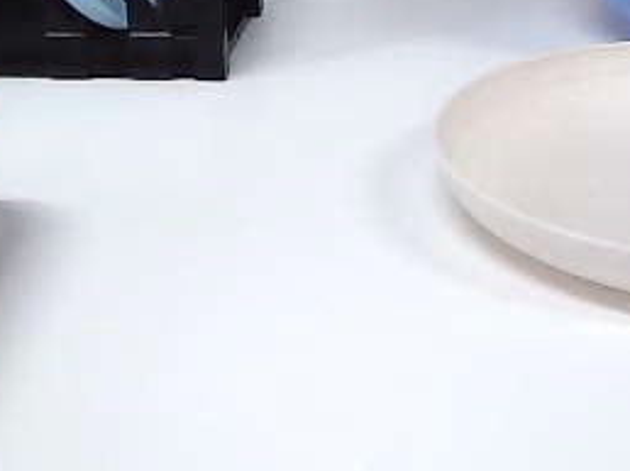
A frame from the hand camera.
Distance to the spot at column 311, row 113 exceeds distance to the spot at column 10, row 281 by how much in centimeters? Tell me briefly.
Roughly 13.9 cm.
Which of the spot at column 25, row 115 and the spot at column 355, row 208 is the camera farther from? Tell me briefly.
The farther one is the spot at column 25, row 115.
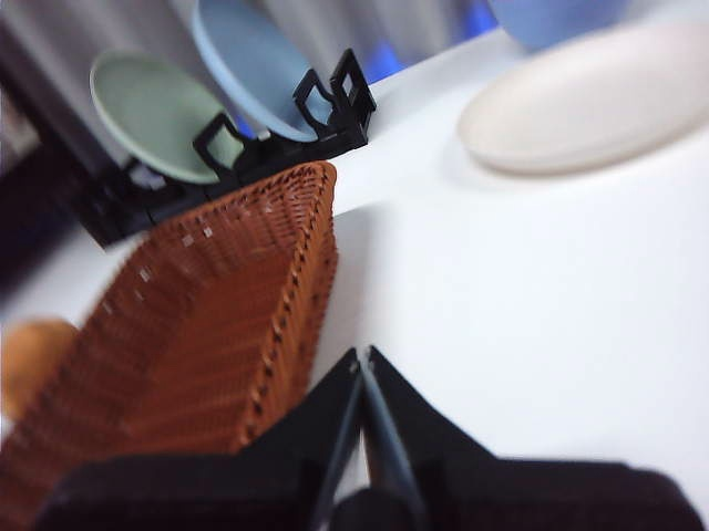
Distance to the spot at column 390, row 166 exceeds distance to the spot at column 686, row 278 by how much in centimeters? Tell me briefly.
Roughly 25.8 cm.
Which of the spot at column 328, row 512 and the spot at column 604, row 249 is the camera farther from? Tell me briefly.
The farther one is the spot at column 604, row 249.
